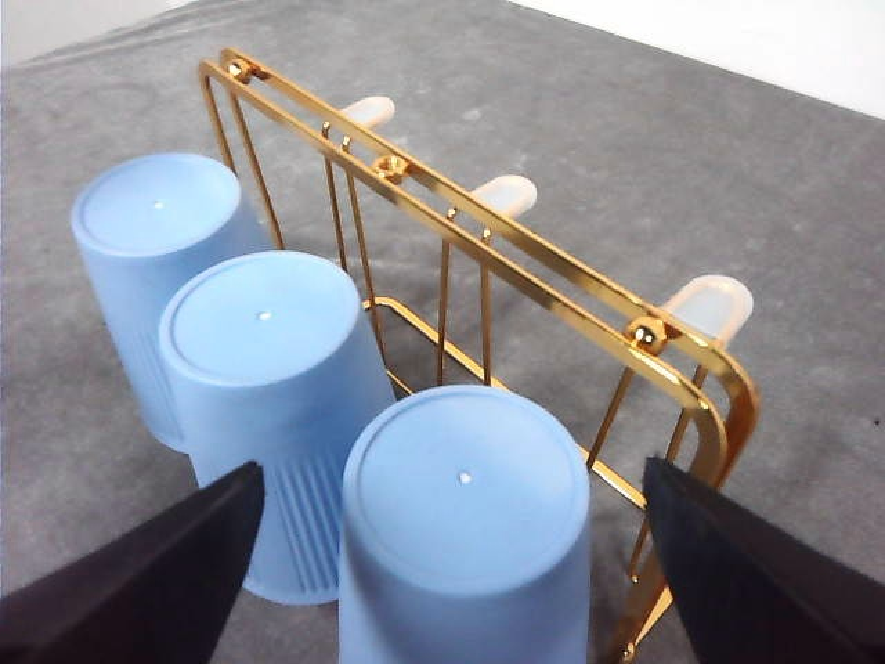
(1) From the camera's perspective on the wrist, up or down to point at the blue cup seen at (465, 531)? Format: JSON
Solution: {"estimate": "down"}
